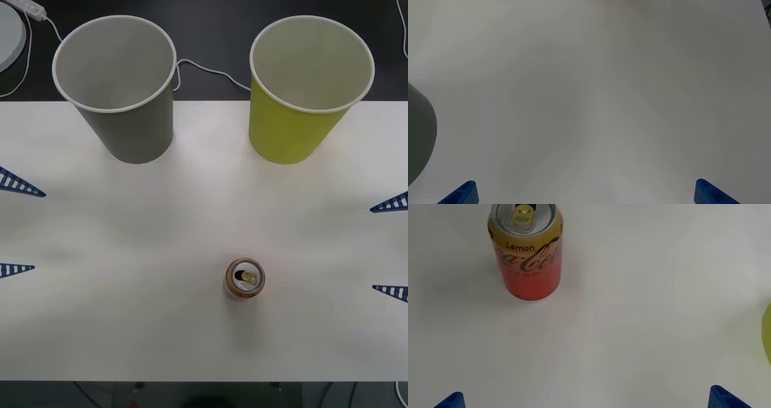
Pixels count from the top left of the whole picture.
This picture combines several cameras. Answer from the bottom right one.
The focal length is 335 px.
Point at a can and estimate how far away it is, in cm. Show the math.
Location: (527, 244)
Edge pixels: (493, 243), (561, 243)
Apparent size = 561 - 493 = 68 px
Real size ≈ 5.9 cm
Distance from the camera = focal length × real size / apparent size = 335 × 5.9 / 68 = 29.1 cm
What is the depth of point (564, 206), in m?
0.43
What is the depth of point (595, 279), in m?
0.39
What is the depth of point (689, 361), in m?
0.37
